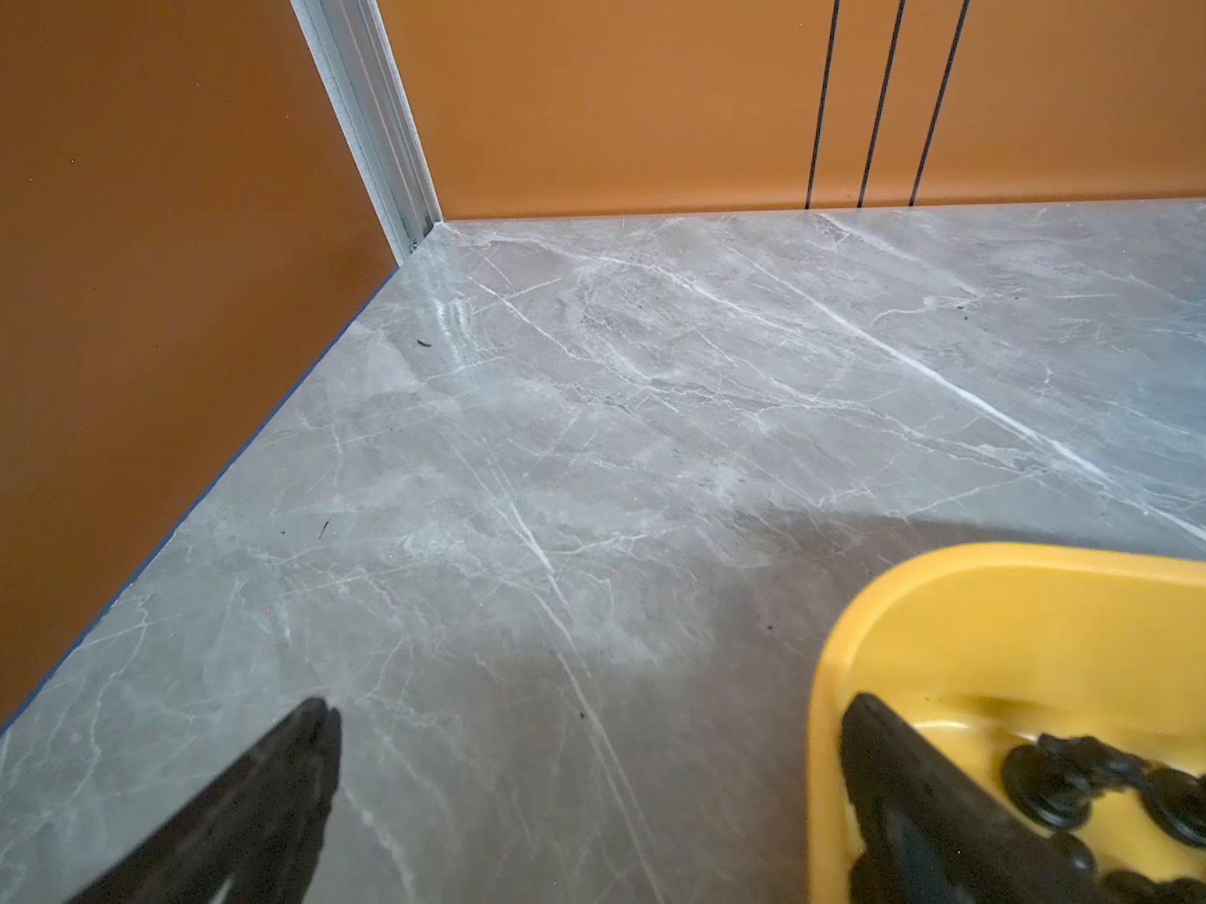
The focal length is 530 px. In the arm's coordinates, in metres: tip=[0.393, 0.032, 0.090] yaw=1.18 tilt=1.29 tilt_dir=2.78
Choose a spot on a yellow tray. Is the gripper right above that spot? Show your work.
Yellow tray: at (1193, 661)
Going straight down, the gripper lands at: (620, 838)
Offset right in the image ~ 0.138 m
Offset up in the image ~ 0.018 m
Image right, in the arm's axes = (cos(yaw), sin(yaw)) = (cos(1.18), sin(1.18)) = (0.381, 0.925)
Image up, in the arm's axes = (-sin(yaw), cos(yaw)) = (-0.925, 0.381)
Move = offset right * image right + offset up * image up = 0.138 * (0.381, 0.925) + 0.018 * (-0.925, 0.381) = (0.036, 0.135) m
Target = tip + move = (0.393, 0.032) + (0.036, 0.135) = (0.429, 0.167) m
Distance to move = sqrt(0.036**2 + 0.135**2) = 0.140 m
Lined up (within 0.02 m)? 0.140 >= 0.02, so no
